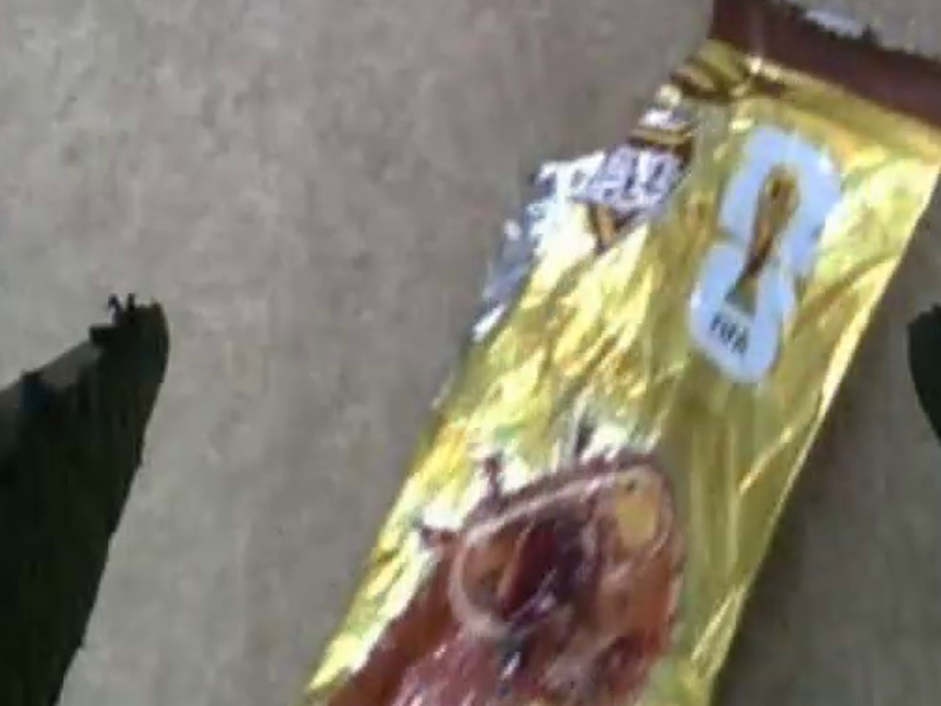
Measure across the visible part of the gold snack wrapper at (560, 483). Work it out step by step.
Real size: about 7.0 cm
Opposite edges: (433, 423), (754, 575)
Size in the image = sqrt((754 - 433)^2 + (575 - 423)^2) = 355 px
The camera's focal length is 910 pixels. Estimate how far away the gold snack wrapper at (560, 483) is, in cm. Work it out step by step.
Depth = focal length * real size / size in the image = 910 * 7.0 / 355 = 17.9 cm
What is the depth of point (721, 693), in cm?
17.3
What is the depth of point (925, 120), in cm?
15.0
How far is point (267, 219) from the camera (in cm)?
22.5
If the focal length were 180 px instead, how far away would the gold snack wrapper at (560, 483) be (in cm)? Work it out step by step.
Depth = focal length * real size / size in the image = 180 * 7.0 / 355 = 3.5 cm
